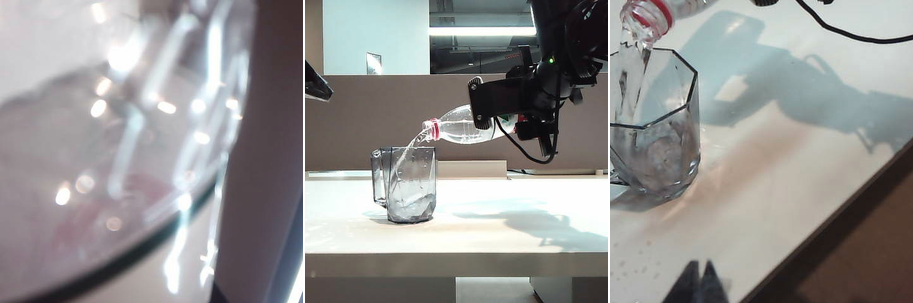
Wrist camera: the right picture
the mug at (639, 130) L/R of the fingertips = Left
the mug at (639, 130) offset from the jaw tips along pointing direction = 13 cm
